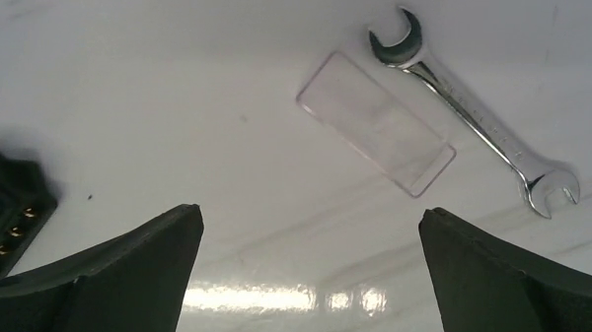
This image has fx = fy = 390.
The silver wrench @ 543,175 — left of the gripper or not? Reply YES or NO.
NO

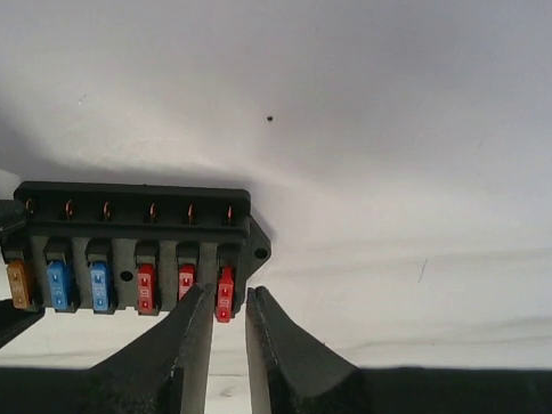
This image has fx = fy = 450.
The small red fuse @ 146,272 — left of the gripper or not? Reply YES or NO.
YES

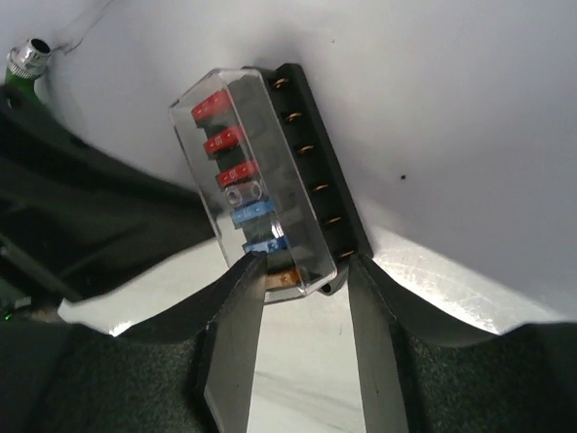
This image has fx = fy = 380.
The small red fuse @ 217,103 — left of the gripper or not? Reply YES or NO.
YES

